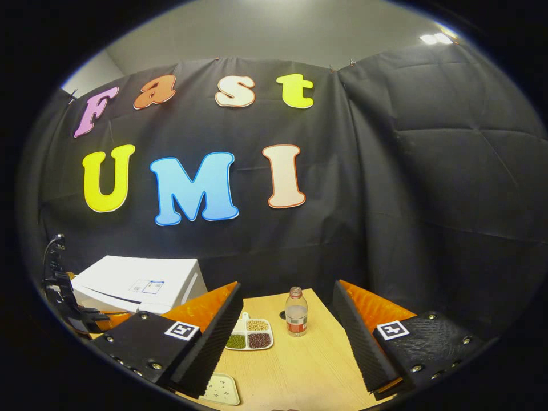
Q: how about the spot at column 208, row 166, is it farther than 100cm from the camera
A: no
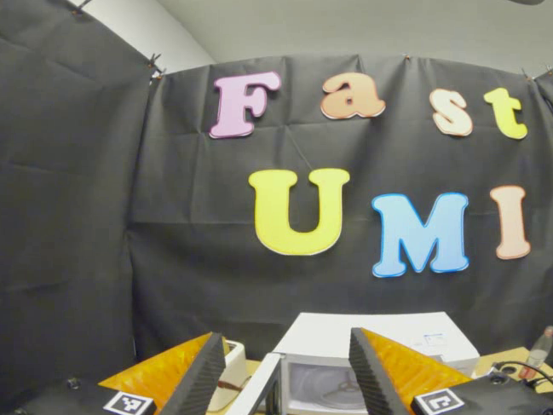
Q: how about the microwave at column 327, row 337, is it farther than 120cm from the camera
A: no
